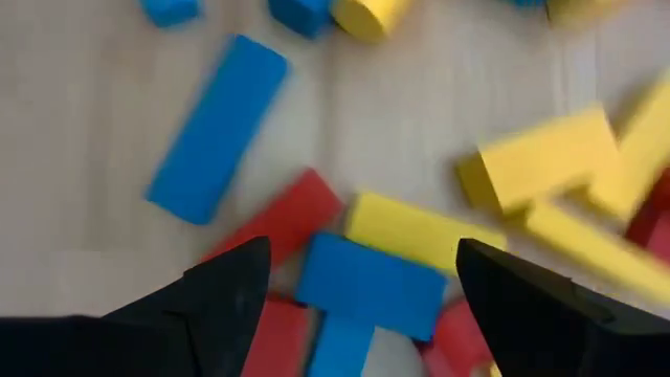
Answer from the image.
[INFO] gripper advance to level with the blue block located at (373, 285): 2.5 cm
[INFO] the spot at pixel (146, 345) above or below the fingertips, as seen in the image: below
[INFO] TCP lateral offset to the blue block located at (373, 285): 0.5 cm right
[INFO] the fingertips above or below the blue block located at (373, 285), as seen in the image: above
